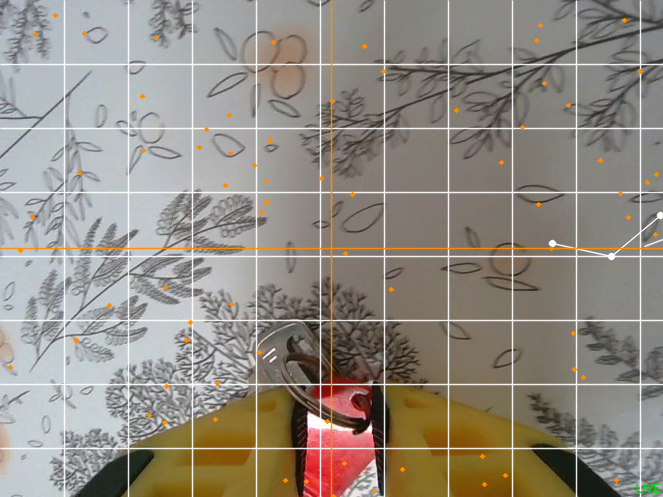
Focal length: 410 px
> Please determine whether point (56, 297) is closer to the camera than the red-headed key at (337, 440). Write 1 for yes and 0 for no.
0
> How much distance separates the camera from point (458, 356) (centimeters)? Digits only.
9.0
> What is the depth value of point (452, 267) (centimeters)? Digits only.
8.7
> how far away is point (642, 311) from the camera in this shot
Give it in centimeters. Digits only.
7.6
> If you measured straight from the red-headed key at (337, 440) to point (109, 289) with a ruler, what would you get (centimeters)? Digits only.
8.1
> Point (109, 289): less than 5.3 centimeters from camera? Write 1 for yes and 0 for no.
0
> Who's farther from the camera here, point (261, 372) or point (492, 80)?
point (261, 372)
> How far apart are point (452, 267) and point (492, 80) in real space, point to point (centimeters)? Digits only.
3.8
